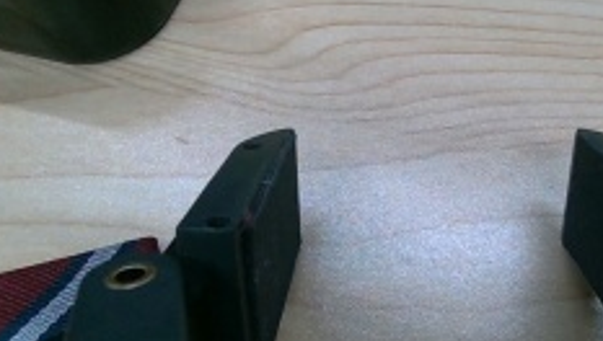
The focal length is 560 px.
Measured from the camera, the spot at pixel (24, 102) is 5 in away.
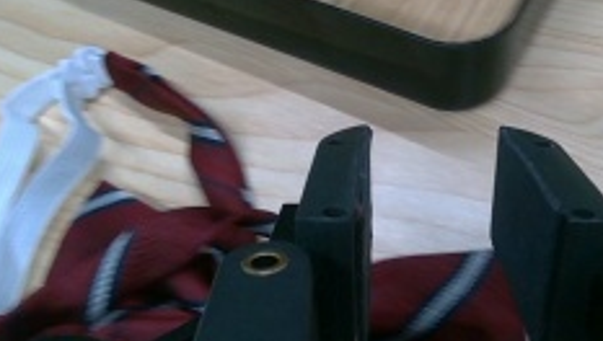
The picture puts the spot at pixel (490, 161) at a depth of 6 in.
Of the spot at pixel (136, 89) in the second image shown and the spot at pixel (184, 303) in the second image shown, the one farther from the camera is the spot at pixel (136, 89) in the second image shown.
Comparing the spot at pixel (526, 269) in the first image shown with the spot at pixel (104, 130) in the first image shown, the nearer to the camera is the spot at pixel (526, 269) in the first image shown.
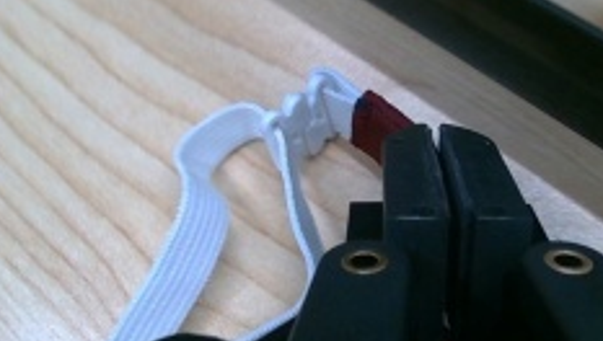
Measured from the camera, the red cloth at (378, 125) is 4 in away.
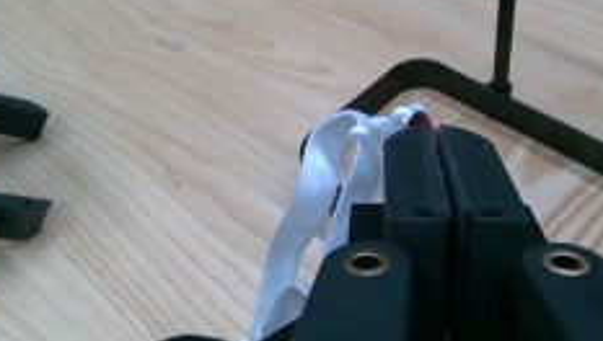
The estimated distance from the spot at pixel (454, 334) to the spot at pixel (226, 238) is 8 in.
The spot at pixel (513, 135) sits 11 in from the camera.
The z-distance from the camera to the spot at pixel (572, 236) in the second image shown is 3 in.
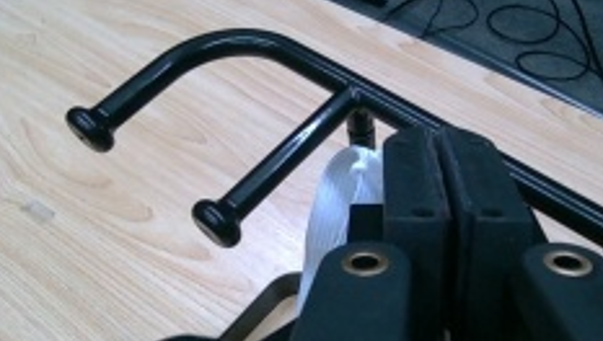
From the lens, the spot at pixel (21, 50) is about 19 in away.
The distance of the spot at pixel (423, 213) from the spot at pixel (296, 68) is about 3 in.
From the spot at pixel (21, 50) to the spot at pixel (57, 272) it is 9 in.
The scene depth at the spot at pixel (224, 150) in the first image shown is 5 in.
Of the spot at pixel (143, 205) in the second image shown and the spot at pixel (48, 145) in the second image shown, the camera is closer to the spot at pixel (143, 205) in the second image shown.
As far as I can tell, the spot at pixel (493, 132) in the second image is 6 in from the camera.
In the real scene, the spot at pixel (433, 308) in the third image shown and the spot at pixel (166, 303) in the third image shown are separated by 2 in, point to point.
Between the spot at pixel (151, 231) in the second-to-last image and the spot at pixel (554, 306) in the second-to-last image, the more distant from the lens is the spot at pixel (151, 231) in the second-to-last image.
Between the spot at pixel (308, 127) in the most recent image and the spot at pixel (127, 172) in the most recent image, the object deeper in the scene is the spot at pixel (127, 172) in the most recent image.
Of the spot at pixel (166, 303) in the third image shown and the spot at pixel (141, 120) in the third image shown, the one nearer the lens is the spot at pixel (166, 303) in the third image shown.
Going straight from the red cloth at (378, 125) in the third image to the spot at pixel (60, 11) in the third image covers 4 in.
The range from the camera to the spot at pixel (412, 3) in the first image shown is 5 in.
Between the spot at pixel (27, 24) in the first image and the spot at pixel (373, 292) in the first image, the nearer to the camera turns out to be the spot at pixel (373, 292) in the first image.
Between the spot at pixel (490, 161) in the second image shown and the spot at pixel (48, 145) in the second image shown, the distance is 6 in.
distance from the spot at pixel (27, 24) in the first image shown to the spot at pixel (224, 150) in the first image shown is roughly 2 in
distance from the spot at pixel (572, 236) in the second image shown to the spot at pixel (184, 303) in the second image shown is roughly 4 in
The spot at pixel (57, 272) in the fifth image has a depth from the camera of 14 in.
